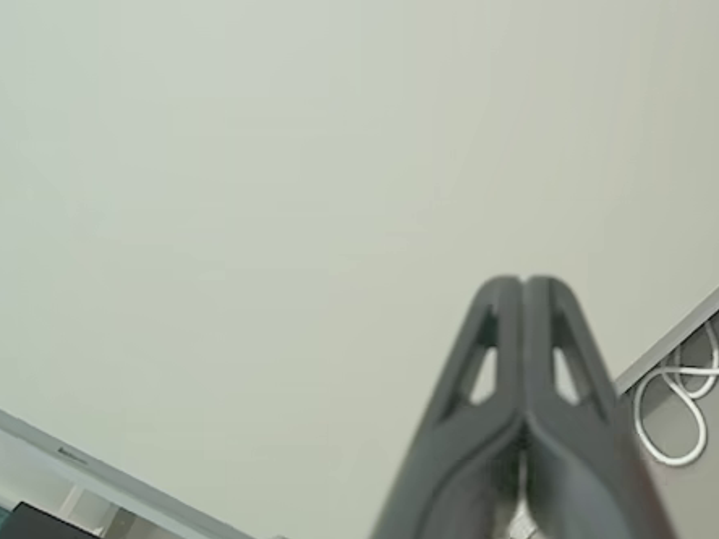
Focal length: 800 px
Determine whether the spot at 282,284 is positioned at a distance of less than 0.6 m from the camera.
No
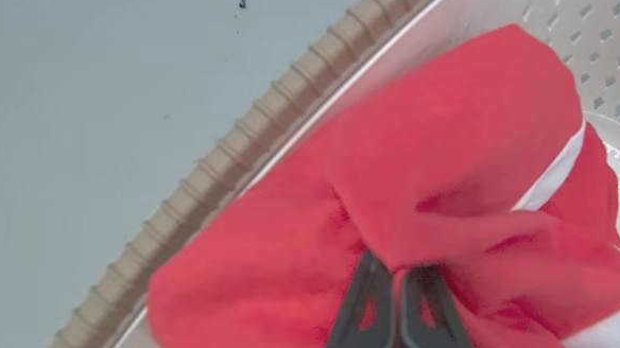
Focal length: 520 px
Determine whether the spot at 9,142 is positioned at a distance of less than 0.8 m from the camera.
Yes
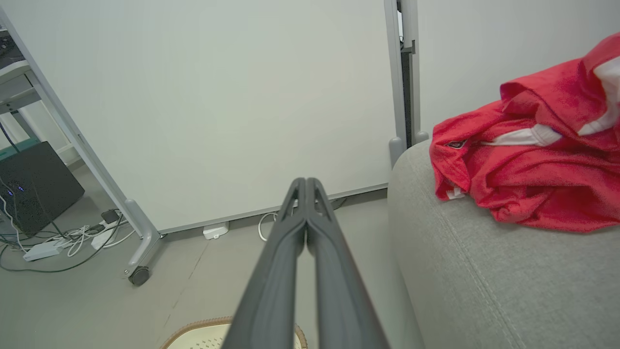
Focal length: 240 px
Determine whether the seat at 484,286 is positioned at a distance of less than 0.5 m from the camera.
Yes
